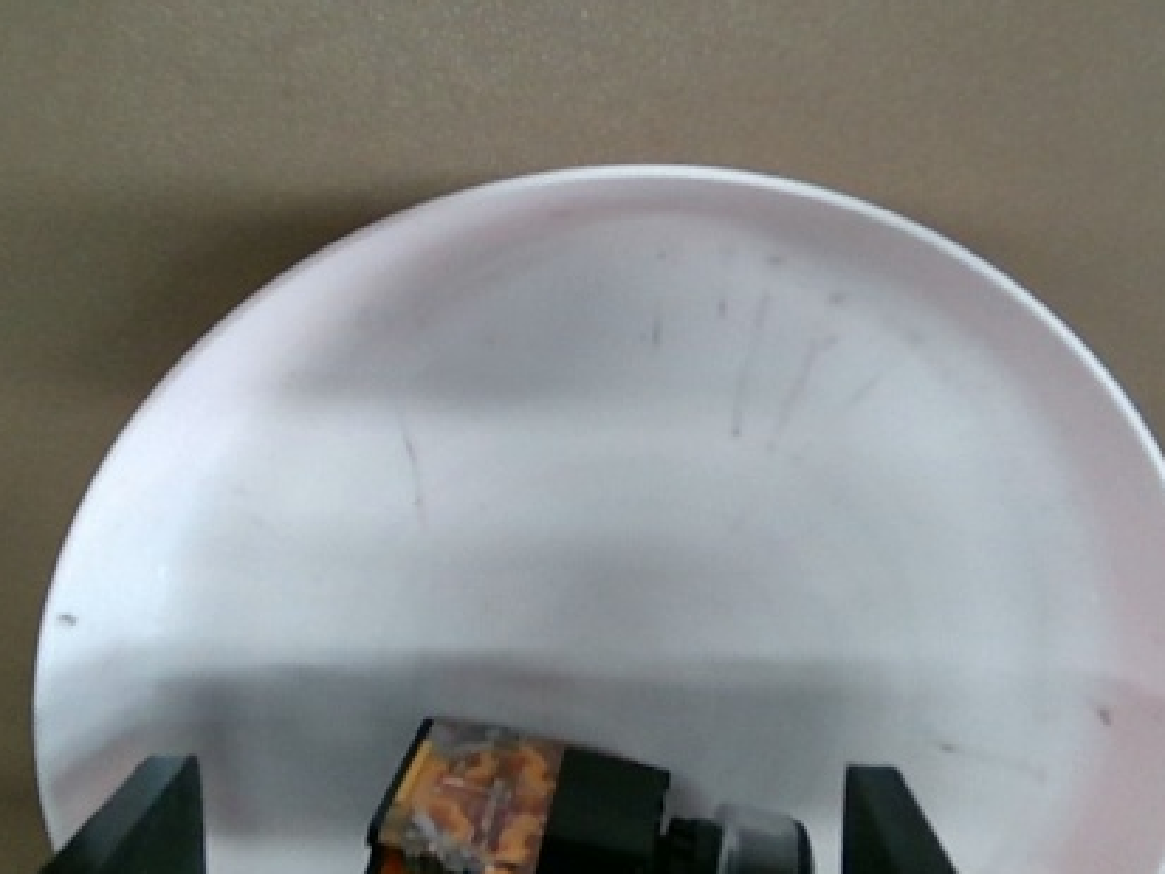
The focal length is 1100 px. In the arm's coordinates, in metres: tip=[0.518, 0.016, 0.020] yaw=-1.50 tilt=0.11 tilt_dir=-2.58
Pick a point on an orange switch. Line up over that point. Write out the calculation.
Orange switch: at (571, 869)
Where the gripper would land: (533, 709)
Error right in the image ≈ 0.005 m
Error up in the image ≈ -0.009 m
Image right, in the arm's axes = (cos(yaw), sin(yaw)) = (cos(-1.50), sin(-1.50)) = (0.071, -0.997)
Image up, in the arm's axes = (-sin(yaw), cos(yaw)) = (0.997, 0.071)
Move = error right × image right + error up × image up = 0.005 × (0.071, -0.997) + (-0.009) × (0.997, 0.071) = (-0.009, -0.006) m
New position = tip + move = (0.518, 0.016) + (-0.009, -0.006) = (0.509, 0.010) m
Length of the move = √((-0.009)² + (-0.006)²) = 0.011 m
Lined up to begin with (within 0.02 m)? 0.011 < 0.02, so yes
